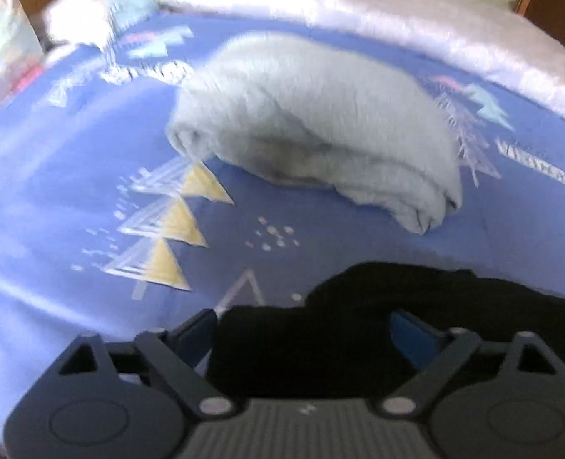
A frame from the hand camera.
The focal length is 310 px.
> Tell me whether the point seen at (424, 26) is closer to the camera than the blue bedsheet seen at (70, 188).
No
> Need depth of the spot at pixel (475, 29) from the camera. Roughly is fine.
54 cm
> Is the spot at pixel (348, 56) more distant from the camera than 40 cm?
No
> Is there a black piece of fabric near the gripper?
Yes, there is
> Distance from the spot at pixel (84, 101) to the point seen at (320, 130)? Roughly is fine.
33 cm
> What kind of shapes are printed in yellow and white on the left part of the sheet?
There is a row of triangles, partly yellow and partly white with lines.
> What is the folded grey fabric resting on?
A blue patterned sheet
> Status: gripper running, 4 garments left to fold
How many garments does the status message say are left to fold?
The status message says 4 garments are left to fold.
